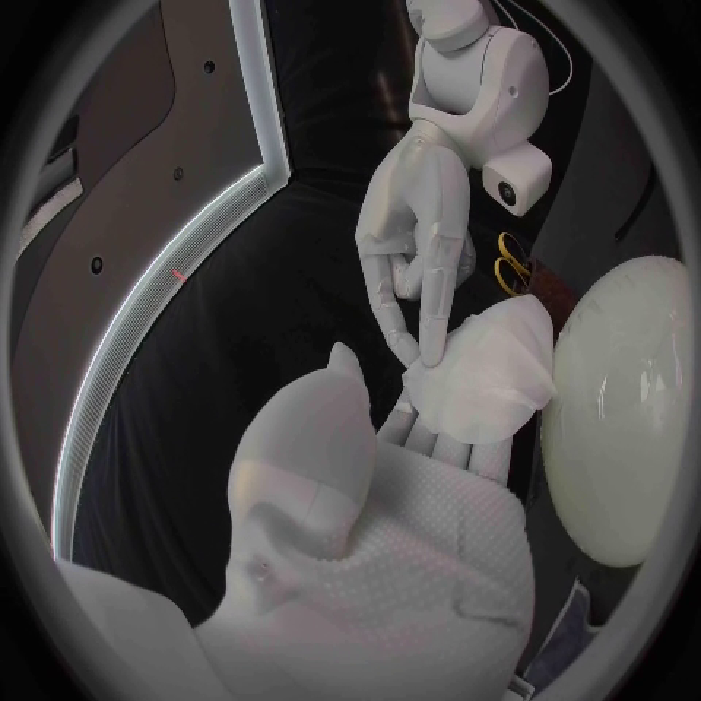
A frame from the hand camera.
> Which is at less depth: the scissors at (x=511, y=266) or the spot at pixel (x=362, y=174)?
scissors at (x=511, y=266)
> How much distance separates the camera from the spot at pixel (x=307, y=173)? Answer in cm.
123.6
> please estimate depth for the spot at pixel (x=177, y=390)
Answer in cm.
71.2
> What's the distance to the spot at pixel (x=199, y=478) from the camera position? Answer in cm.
57.1
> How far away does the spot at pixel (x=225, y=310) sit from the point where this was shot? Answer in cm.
85.7
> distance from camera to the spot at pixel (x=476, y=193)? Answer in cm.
75.6
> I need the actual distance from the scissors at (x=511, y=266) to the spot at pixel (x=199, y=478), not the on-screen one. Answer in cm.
104.1
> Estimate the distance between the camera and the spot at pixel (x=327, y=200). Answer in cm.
112.2
